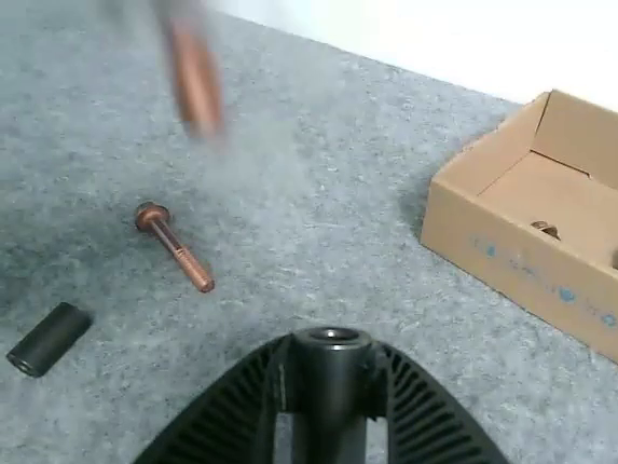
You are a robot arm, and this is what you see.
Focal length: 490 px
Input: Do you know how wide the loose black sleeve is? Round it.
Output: 2cm.
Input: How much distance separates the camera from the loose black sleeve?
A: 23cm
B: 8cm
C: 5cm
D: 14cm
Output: A: 23cm
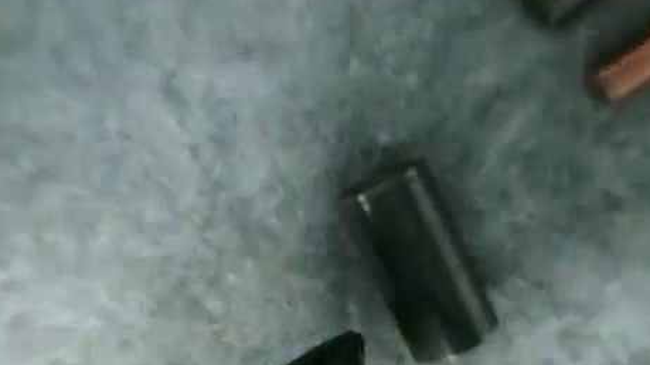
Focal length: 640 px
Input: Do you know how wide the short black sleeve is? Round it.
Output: 2cm.
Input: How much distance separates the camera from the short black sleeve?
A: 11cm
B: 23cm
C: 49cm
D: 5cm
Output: A: 11cm
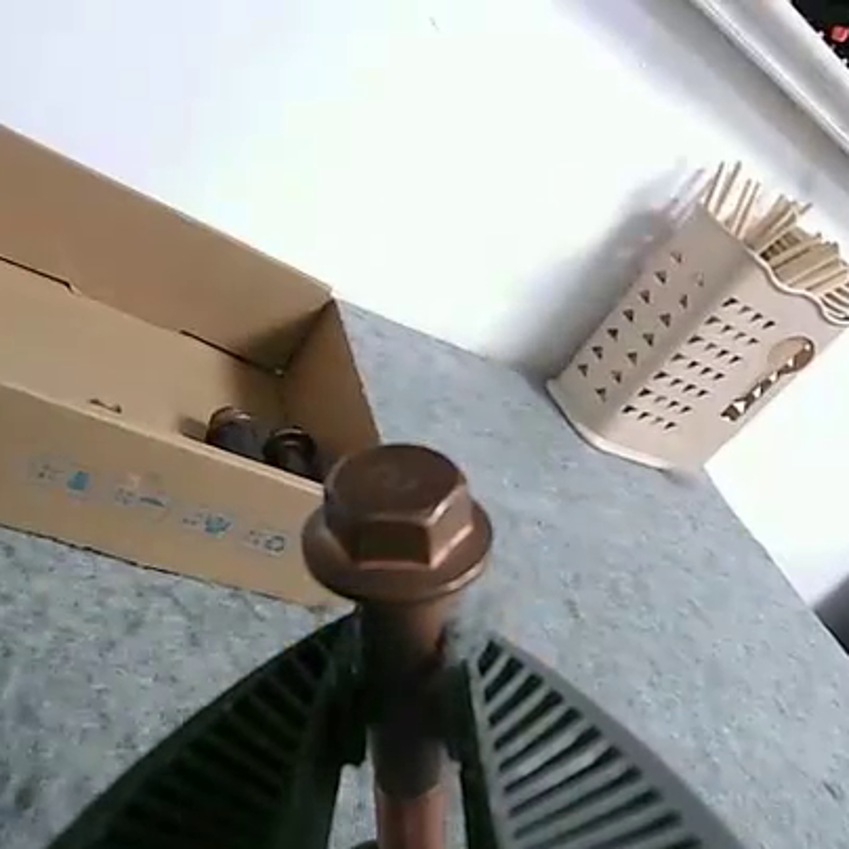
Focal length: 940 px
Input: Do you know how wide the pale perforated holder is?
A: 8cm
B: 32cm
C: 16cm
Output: C: 16cm
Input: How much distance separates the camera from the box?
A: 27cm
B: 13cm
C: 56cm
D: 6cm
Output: A: 27cm
